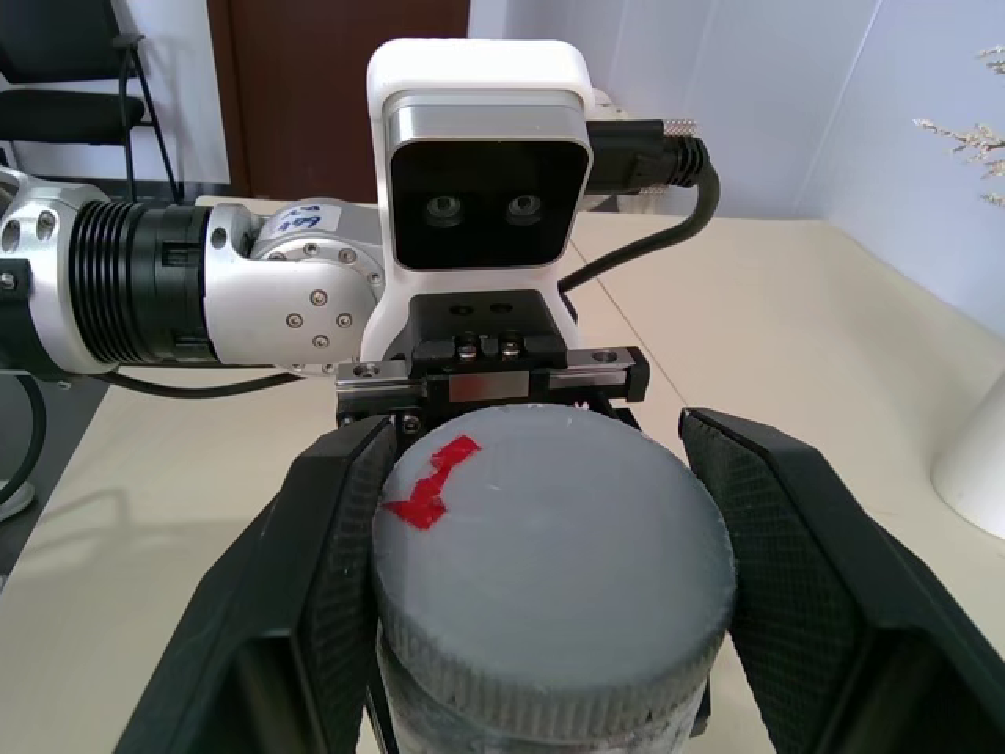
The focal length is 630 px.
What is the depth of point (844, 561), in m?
0.062
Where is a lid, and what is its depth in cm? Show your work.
Location: (548, 574)
Endpoints: (376, 579), (735, 579)
Apparent size = 735 − 376 = 359 px
Real size ≈ 4.4 cm
Depth = focal length × real size ÷ apparent size = 630 × 4.4 ÷ 359 = 7.7 cm
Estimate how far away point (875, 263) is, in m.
0.738
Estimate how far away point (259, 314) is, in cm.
20.6
